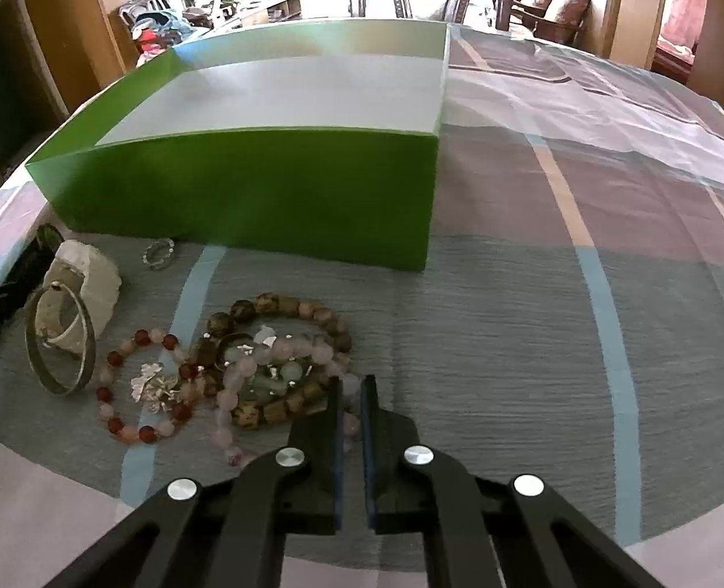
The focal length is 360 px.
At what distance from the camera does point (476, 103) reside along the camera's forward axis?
0.900 feet

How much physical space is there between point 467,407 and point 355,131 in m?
0.110

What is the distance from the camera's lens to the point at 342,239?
16.0 cm

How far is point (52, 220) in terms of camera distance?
0.699ft

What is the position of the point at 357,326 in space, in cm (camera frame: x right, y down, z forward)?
(-0.2, 1.4, 15.3)

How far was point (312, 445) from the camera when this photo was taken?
0.277 feet

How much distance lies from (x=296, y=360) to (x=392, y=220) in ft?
0.224

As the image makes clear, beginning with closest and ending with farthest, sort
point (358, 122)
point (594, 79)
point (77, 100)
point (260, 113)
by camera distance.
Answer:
point (358, 122) < point (260, 113) < point (594, 79) < point (77, 100)

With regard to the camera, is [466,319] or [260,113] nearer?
[466,319]

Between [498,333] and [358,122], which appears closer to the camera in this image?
[498,333]

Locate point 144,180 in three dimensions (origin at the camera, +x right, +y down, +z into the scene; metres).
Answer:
(-0.111, -0.059, 0.152)

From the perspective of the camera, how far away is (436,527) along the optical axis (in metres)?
0.055

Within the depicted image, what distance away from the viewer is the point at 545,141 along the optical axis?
237mm

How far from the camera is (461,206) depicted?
0.635 feet

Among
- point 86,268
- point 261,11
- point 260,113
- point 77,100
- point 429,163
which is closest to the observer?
point 429,163

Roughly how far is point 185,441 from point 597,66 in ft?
2.223

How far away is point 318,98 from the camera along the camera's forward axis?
10.99 inches

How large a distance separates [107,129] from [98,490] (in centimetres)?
27.8

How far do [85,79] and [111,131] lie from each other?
12.810 feet

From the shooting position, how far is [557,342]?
142 millimetres

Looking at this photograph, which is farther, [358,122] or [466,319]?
[358,122]

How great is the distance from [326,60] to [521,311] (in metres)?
0.271

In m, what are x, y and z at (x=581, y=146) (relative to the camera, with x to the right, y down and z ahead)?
(0.182, -0.122, 0.235)
